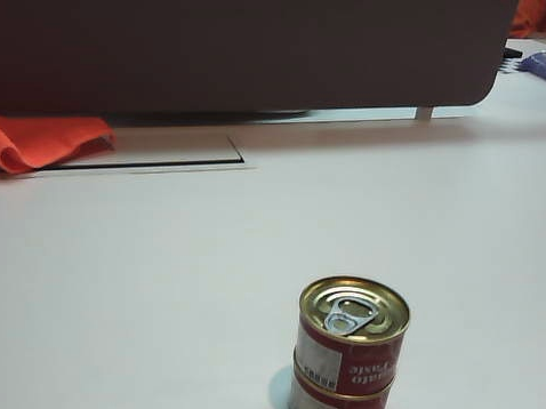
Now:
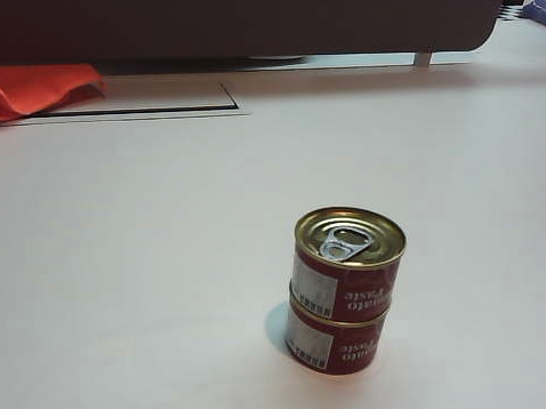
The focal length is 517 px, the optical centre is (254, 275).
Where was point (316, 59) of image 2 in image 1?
[319, 113]
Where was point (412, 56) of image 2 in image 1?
[414, 110]
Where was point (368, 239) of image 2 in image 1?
[372, 311]
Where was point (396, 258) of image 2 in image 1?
[401, 333]
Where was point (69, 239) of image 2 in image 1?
[74, 297]
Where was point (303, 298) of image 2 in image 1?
[307, 369]
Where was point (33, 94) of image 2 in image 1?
[44, 147]
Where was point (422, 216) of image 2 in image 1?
[425, 275]
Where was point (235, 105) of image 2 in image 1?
[241, 159]
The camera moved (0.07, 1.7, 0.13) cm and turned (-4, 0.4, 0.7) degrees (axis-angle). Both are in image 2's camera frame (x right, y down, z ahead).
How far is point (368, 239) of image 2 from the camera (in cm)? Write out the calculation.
Match in image 1: (372, 311)
Lens distortion: small
Corrected for the turn = (372, 311) rotated by (4, -0.4, -0.7) degrees = (368, 273)
Shift in y = 273 - 239 = 34 px
Pixels from centre = 273 - 275 = -2 px
Depth = (focal length * move down - pixels from centre * move ahead) / shift = (517 * 1.7 - (-2) * 0.13) / 34 = (878.9 - (-0.26)) / 34 = 879.16 / 34 = 25.9 cm
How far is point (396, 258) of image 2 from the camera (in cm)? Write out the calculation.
Match in image 1: (401, 333)
Lens distortion: small
Corrected for the turn = (401, 333) rotated by (4, -0.4, -0.7) degrees = (397, 295)
Shift in y = 295 - 258 = 37 px
Pixels from centre = 295 - 275 = 20 px
Depth = (focal length * move down - pixels from centre * move ahead) / shift = (517 * 1.7 - 20 * 0.13) / 37 = (878.9 - 2.6) / 37 = 876.3 / 37 = 23.7 cm
